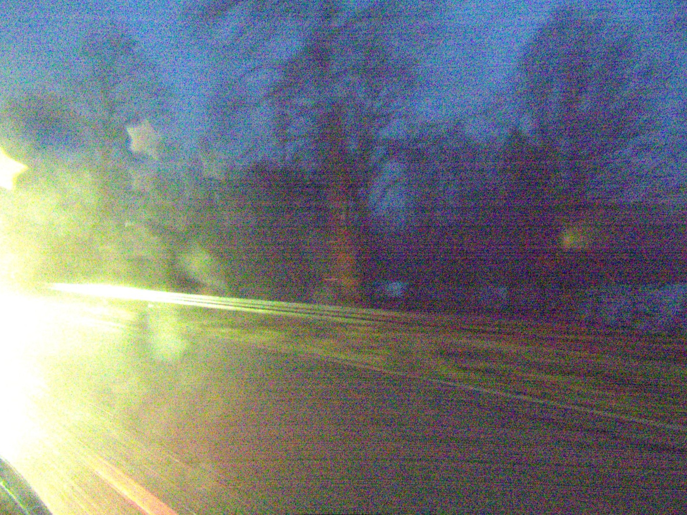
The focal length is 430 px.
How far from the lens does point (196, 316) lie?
39.2 ft

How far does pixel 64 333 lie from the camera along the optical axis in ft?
31.4

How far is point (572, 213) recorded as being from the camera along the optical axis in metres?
30.7

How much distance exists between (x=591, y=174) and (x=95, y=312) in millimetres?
32600

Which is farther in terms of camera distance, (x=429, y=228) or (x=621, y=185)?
(x=429, y=228)

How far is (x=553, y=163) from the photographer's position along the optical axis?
108 ft

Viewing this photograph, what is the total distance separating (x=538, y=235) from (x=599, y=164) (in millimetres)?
9743

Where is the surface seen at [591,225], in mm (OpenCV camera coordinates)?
(18234, -2242, 31536)

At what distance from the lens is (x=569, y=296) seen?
31536 millimetres

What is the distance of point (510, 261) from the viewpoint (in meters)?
50.8

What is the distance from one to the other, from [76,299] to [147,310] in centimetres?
814

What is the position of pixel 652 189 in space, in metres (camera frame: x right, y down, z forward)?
(24.69, -5.29, 34.27)

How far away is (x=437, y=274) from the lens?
42.4 meters

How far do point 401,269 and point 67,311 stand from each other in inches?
1616

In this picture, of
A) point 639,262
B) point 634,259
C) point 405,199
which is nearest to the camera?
point 639,262

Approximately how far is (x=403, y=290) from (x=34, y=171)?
159 ft

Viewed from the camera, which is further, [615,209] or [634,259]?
[634,259]

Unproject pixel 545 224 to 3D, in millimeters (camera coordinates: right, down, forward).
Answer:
(16257, -2553, 34521)

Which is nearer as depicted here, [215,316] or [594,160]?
[215,316]

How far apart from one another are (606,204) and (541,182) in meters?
4.87

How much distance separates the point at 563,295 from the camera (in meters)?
31.6

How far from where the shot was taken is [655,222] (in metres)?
36.6

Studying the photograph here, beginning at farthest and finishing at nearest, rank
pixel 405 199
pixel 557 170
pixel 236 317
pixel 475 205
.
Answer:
pixel 475 205
pixel 405 199
pixel 557 170
pixel 236 317
